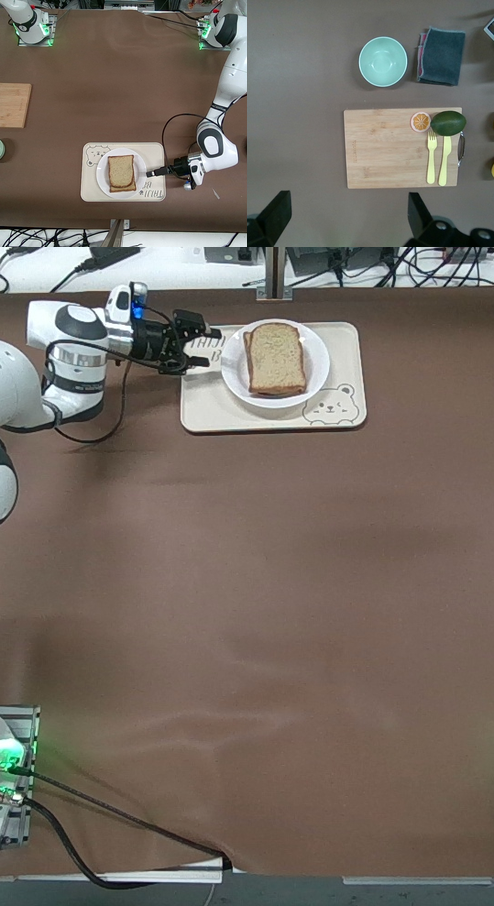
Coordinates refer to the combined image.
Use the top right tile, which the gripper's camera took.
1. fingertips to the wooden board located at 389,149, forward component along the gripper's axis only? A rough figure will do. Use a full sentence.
The along-axis distance from the fingertips to the wooden board located at 389,149 works out to 41 centimeters.
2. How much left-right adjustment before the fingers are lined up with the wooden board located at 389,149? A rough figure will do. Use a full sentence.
The arm's lateral step to align the jaws with the wooden board located at 389,149 is 9 centimeters right.
